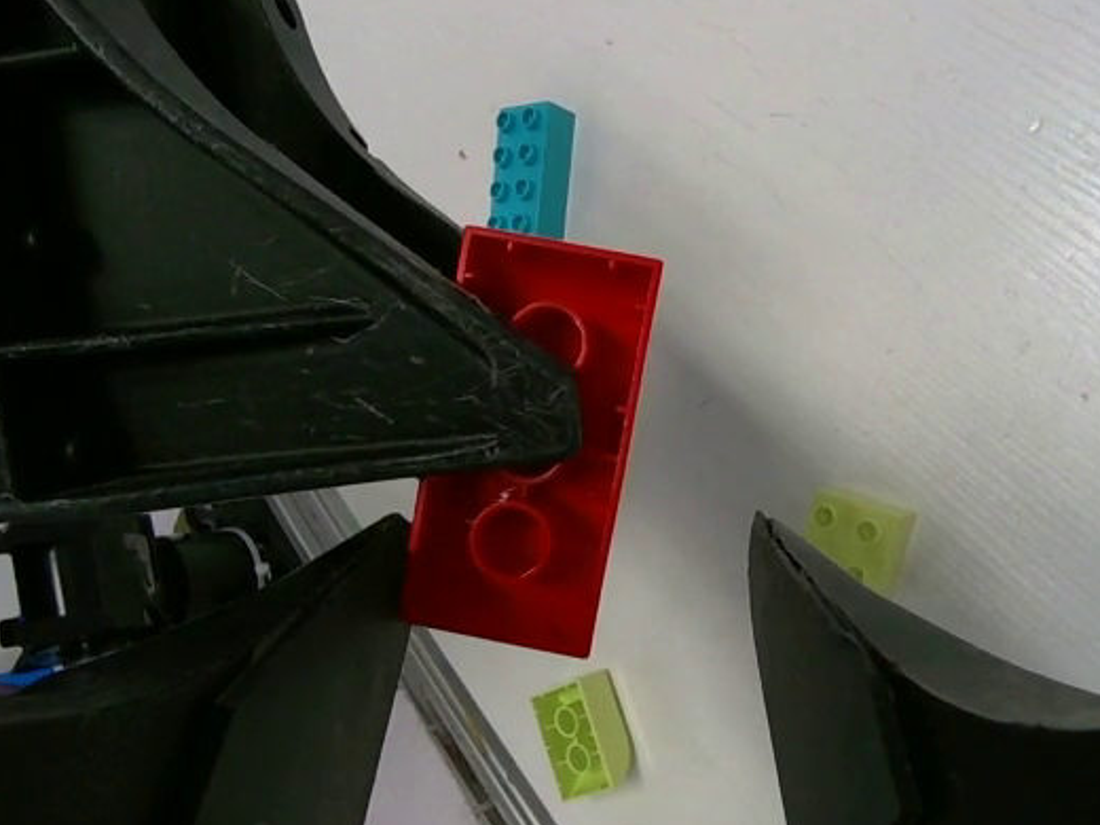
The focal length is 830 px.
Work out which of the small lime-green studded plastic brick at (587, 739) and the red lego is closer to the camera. the red lego
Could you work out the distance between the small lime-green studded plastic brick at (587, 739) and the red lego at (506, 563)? about 0.250 metres
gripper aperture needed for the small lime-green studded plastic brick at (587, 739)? about 0.038 metres
